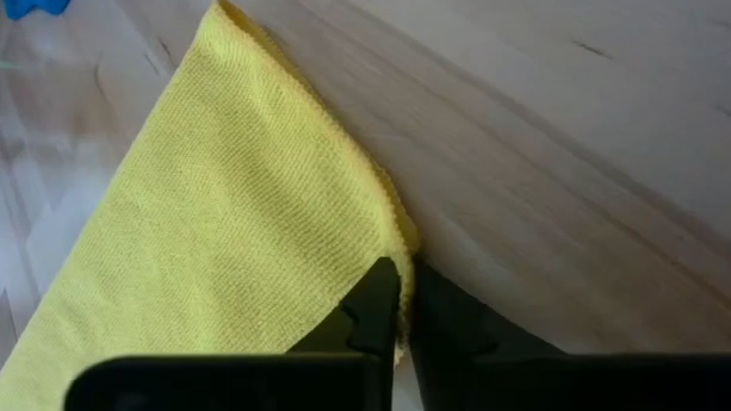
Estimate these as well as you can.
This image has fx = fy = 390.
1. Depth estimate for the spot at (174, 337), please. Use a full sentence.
The distance from the camera to the spot at (174, 337) comes out to 117 mm.
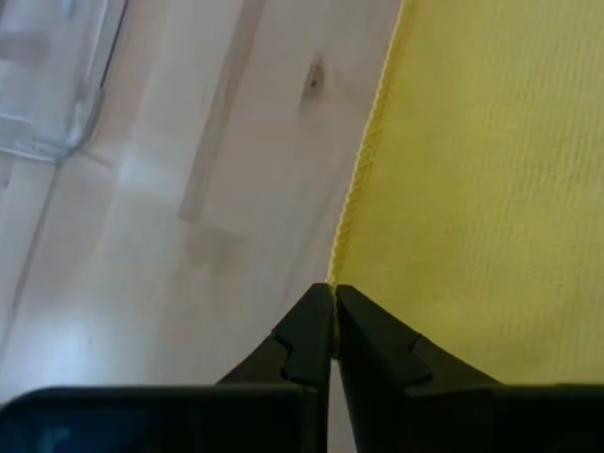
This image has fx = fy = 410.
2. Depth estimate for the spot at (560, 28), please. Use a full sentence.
The distance from the camera to the spot at (560, 28) comes out to 128 mm.
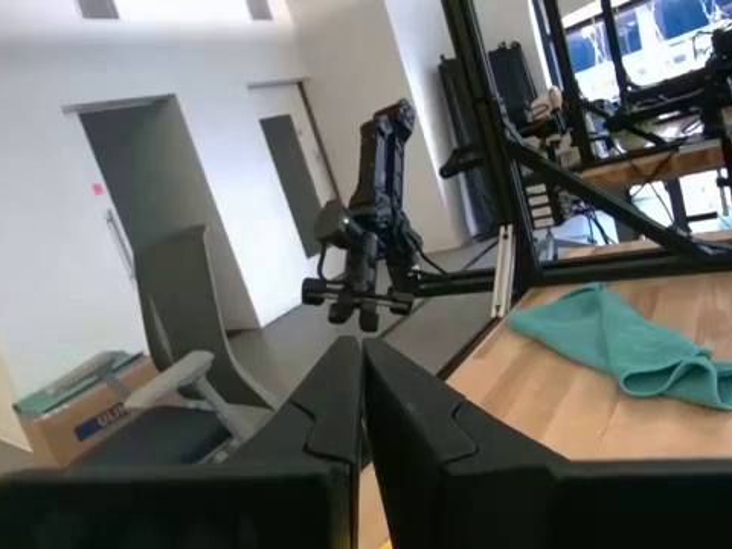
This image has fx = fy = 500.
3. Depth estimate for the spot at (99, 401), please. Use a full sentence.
The distance from the camera to the spot at (99, 401) comes out to 2182 mm.
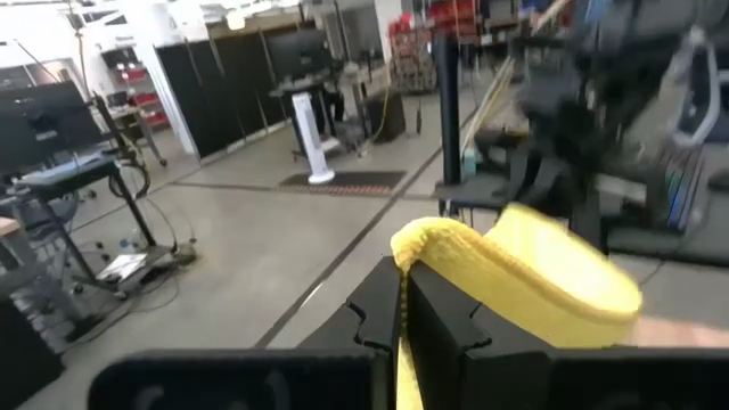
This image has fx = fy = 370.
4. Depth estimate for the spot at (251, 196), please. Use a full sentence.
The distance from the camera to the spot at (251, 196) comes out to 4137 mm.
